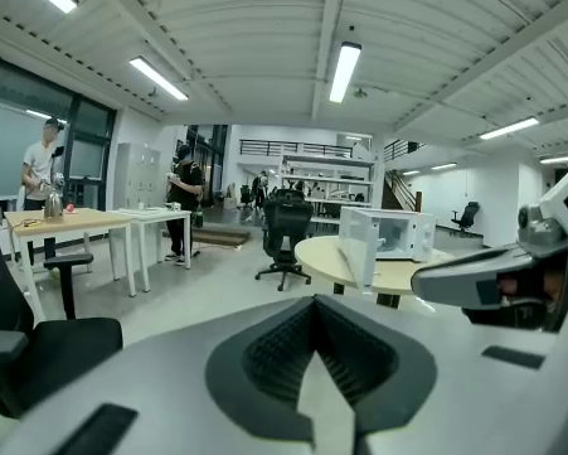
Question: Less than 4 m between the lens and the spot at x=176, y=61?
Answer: Yes

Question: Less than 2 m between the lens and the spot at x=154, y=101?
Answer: No

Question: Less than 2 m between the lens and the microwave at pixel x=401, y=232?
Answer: Yes

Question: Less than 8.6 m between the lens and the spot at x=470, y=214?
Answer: Yes

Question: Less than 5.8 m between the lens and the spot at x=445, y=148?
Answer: Yes

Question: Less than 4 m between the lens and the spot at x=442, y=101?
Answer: Yes

